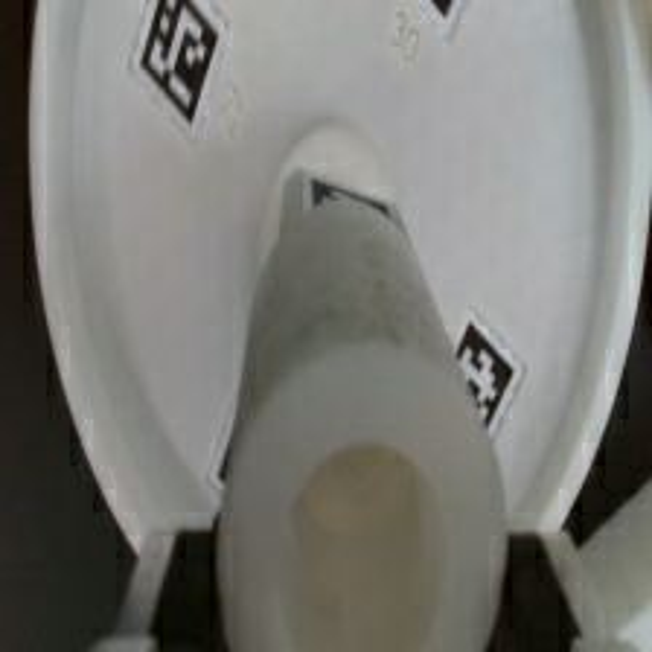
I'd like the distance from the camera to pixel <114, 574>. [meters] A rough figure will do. ~0.20 meters.
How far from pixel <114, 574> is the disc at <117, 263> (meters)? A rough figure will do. ~0.08 meters.
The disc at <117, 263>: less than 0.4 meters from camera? Yes.
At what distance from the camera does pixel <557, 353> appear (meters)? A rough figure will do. ~0.17 meters.
